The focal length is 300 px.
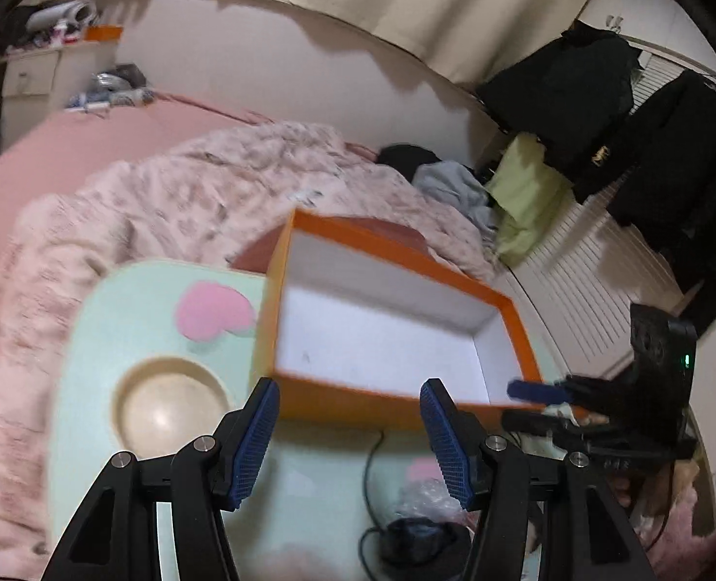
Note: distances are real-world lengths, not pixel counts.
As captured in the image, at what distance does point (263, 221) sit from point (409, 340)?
1.289ft

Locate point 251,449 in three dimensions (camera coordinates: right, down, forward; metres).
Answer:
(-0.031, 0.046, 0.075)

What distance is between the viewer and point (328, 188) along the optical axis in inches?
23.16

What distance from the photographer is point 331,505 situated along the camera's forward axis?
146 mm

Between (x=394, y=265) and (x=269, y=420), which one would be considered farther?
(x=394, y=265)

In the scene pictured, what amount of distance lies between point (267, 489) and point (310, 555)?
0.05 metres

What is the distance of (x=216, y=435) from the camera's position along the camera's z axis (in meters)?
0.07

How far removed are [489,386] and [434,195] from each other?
1051 mm

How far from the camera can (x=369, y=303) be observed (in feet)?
0.89

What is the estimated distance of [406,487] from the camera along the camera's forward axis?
175 millimetres

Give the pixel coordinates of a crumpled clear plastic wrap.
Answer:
(423,499)

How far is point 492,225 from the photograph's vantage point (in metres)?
1.12

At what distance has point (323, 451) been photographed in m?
0.17

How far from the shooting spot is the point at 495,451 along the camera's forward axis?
0.220 ft

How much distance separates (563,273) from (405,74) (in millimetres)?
1022

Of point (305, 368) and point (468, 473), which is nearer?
point (468, 473)

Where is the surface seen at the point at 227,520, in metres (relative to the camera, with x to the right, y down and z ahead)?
(-0.069, 0.121, 0.112)

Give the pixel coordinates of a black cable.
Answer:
[369, 459]

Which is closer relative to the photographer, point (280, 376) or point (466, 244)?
point (280, 376)
